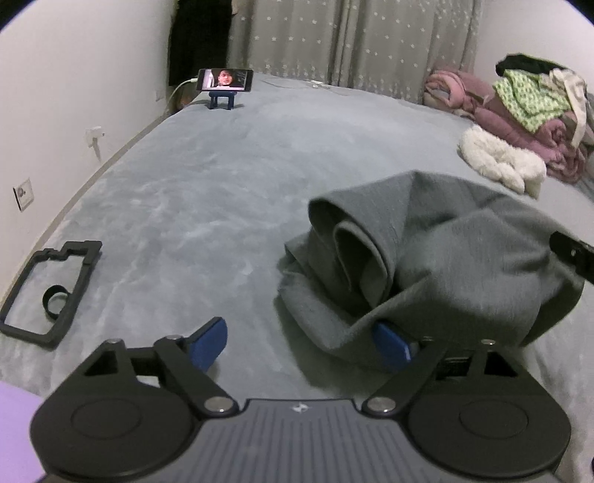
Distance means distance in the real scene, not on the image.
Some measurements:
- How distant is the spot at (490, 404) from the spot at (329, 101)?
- 103.1 cm
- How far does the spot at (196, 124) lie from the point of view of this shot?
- 52.4 cm
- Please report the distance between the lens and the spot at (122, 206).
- 27.1 cm
